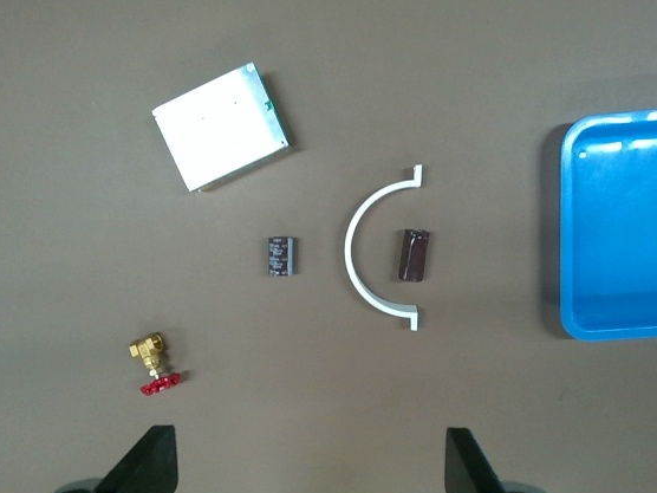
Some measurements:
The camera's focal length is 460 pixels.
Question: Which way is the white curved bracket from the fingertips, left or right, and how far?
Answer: right 3.4 inches

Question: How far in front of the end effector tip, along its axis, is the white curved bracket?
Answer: roughly 15.9 inches

